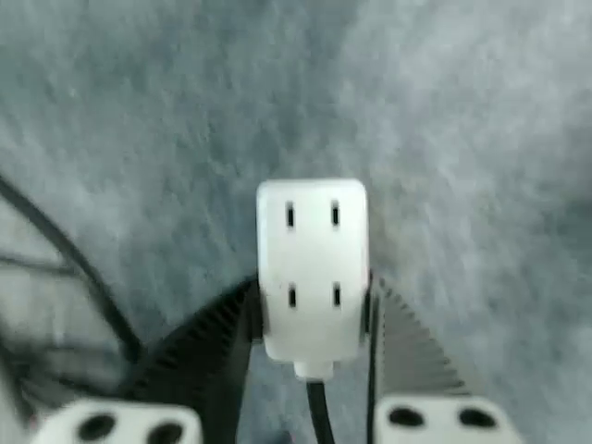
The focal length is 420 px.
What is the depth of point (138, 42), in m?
0.124
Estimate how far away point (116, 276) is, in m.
0.149
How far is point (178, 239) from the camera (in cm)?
14.2
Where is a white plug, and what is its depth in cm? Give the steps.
Location: (311, 221)
Opposite edges: (311, 179), (316, 379)
Span in pixels = sqrt((316 - 311)^2 + (379 - 179)^2) = 200 px
True span ≈ 6.0 cm
Depth = focal length * true span / span in pixels = 420 * 6.0 / 200 = 12.6 cm
